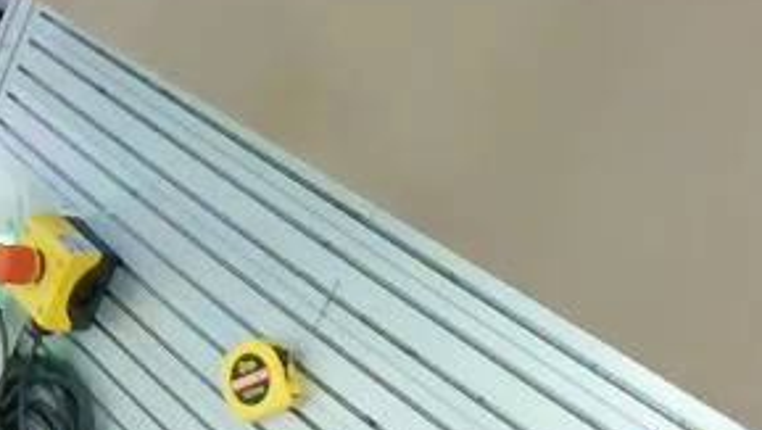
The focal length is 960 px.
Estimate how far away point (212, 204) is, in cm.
76.9
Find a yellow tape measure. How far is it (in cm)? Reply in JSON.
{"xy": [259, 381], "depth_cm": 69.9}
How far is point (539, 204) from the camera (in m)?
0.464
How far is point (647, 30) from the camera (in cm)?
44.0
